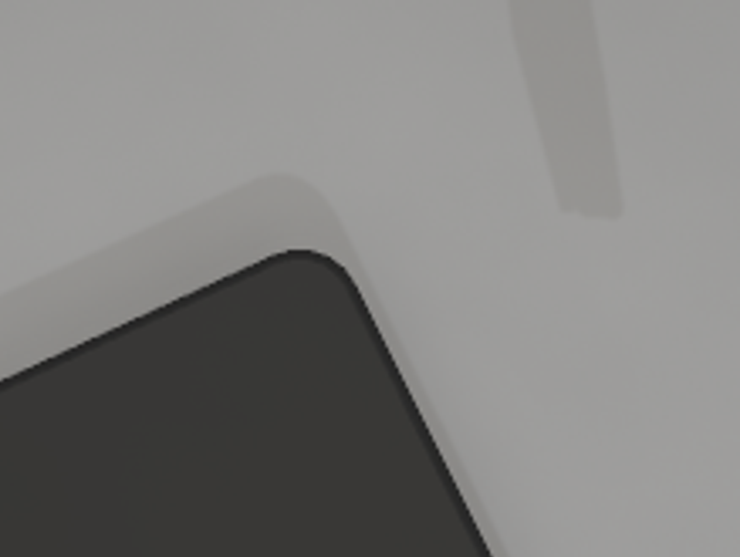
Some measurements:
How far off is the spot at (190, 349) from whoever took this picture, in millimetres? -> 165 millimetres
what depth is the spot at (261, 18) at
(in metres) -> 0.185 metres
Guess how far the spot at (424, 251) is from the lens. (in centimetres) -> 18.0 centimetres
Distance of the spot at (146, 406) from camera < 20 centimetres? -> yes
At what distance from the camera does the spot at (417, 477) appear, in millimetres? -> 165 millimetres
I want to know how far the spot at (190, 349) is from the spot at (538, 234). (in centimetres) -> 6.0 centimetres
